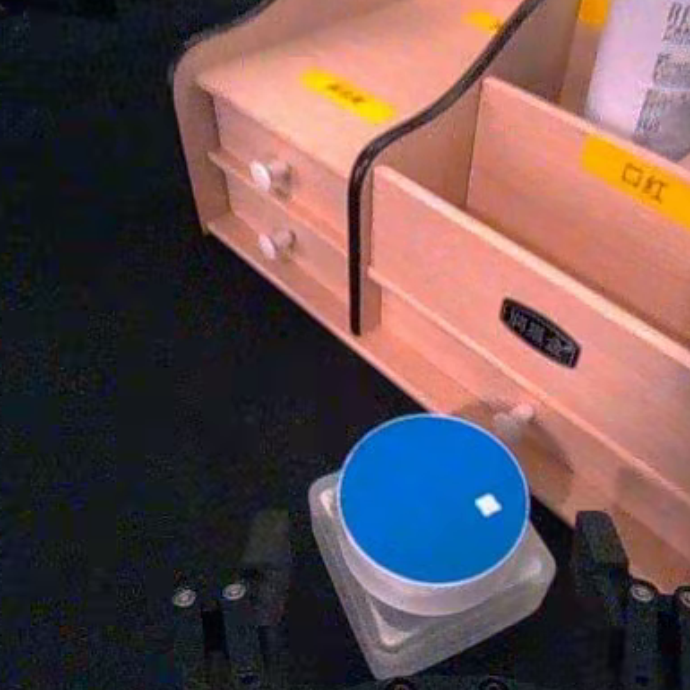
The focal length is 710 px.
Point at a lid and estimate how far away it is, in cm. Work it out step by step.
Position in the image: (432, 490)
Endpoints: (339, 500), (527, 500)
Apparent size = 527 - 339 = 188 px
Real size ~ 5.2 cm
Depth = focal length * real size / apparent size = 710 * 5.2 / 188 = 19.6 cm
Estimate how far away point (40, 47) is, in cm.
48.6
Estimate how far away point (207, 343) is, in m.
0.30
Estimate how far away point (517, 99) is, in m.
0.26
